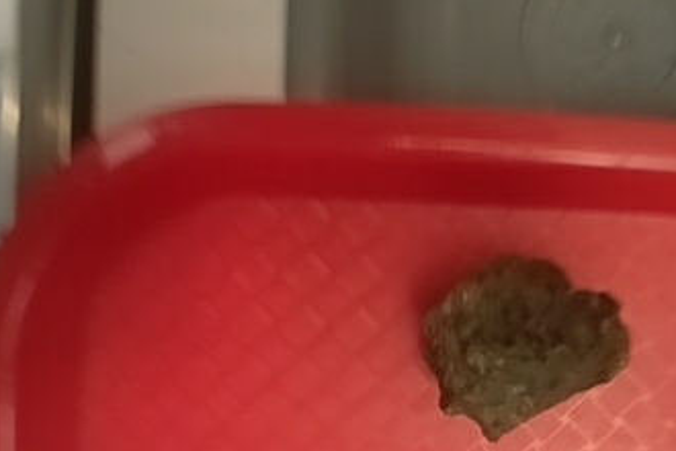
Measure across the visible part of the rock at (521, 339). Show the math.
Actual span ≈ 3.2 cm
Edge pixels: (484, 268), (555, 404)
Span in the image = √((555 - 484)² + (404 - 268)²) = 153 px
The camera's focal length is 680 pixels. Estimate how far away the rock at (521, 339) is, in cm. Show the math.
Depth = focal length · actual span / span in the image = 680 · 3.2 / 153 = 14.2 cm
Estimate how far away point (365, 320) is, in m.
0.163
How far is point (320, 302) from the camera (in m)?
0.163
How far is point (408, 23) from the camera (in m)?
0.169
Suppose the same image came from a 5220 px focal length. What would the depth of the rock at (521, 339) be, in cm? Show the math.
Depth = focal length · actual span / span in the image = 5220 · 3.2 / 153 = 109.2 cm
